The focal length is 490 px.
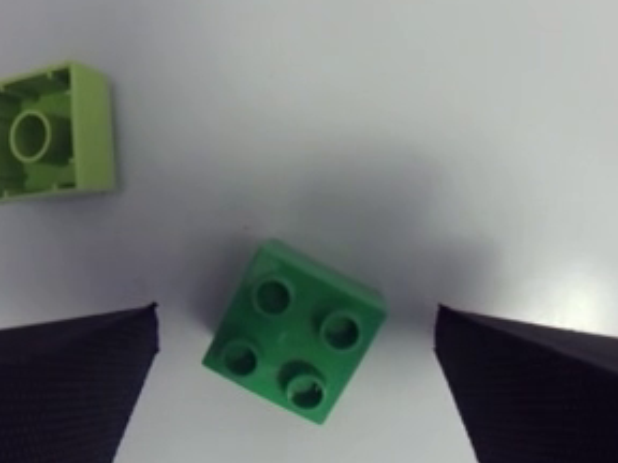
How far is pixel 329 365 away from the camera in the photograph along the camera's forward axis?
4.17 inches

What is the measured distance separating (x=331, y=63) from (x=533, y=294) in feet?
0.27

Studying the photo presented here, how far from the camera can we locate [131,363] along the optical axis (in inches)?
3.72

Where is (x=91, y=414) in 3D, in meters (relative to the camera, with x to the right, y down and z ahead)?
(-0.038, 0.033, 0.077)

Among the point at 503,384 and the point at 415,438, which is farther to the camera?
the point at 415,438

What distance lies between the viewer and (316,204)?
12.3cm

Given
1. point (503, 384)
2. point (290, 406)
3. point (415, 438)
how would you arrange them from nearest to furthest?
point (503, 384), point (290, 406), point (415, 438)

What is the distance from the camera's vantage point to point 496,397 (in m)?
0.08

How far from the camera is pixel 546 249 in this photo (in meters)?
0.12

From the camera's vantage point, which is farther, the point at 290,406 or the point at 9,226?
the point at 9,226

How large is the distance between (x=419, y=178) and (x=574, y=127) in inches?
1.81

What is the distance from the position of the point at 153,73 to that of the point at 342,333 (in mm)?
83

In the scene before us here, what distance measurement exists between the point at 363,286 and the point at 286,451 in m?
0.05

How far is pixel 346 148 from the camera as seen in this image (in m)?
0.12

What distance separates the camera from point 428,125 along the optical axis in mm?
119

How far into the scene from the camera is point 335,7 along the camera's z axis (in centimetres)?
11.7

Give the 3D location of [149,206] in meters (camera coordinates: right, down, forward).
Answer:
(-0.043, -0.006, 0.126)

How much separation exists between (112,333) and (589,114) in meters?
0.13

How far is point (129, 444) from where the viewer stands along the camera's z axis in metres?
0.13

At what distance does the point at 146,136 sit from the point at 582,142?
0.12 m

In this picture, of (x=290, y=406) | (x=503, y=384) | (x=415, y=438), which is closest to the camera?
(x=503, y=384)

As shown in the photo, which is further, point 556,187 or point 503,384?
point 556,187

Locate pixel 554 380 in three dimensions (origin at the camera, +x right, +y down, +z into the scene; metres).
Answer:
(0.035, 0.022, 0.062)
